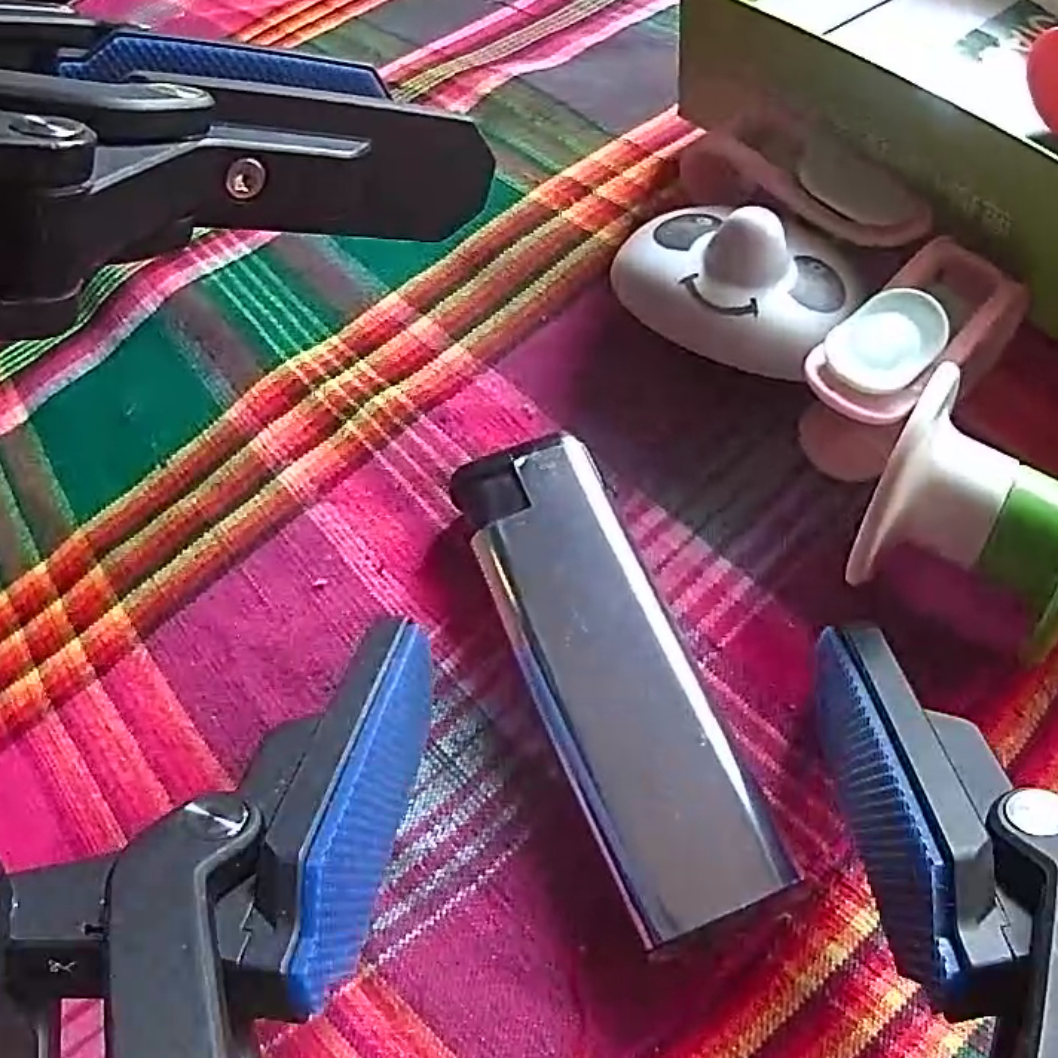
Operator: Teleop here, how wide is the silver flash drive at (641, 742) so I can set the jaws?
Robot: Probably around 2.0 centimeters.
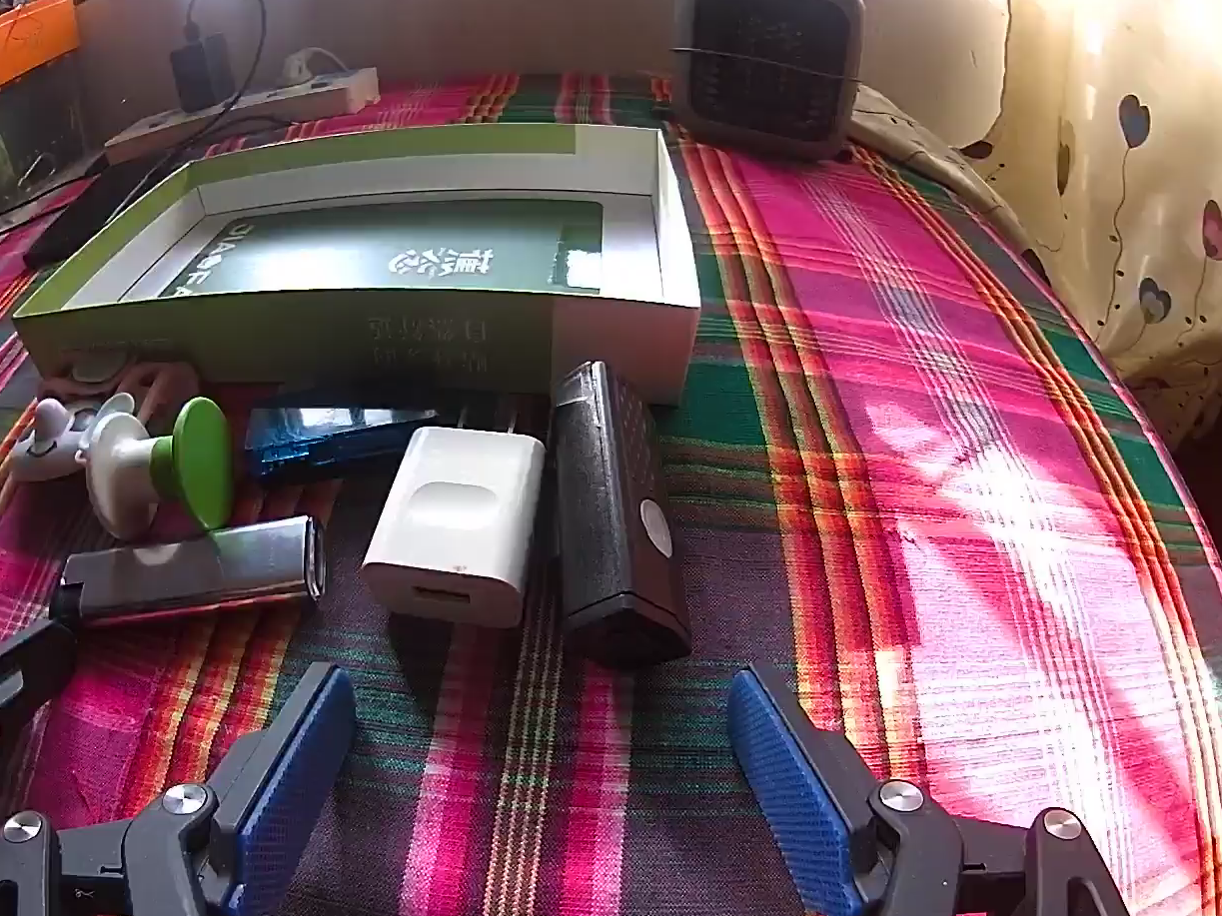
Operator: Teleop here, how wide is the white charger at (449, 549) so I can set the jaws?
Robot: Probably around 3.2 centimeters.
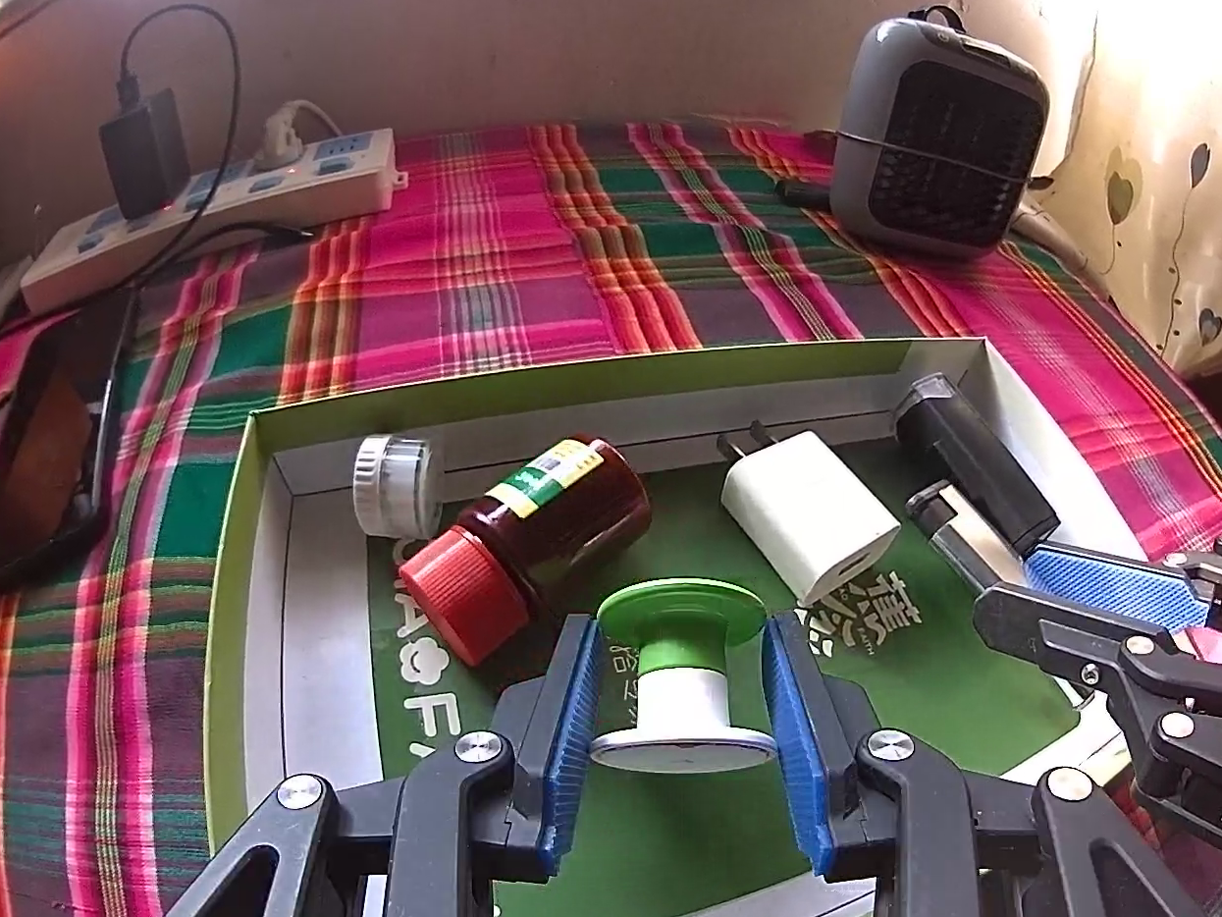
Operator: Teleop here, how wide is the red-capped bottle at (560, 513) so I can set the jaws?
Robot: Probably around 2.7 centimeters.
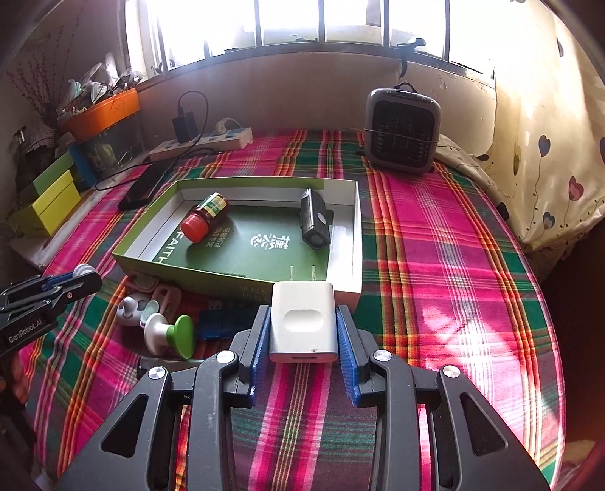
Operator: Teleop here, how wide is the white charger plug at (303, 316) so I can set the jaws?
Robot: Probably around 3.1 centimeters.
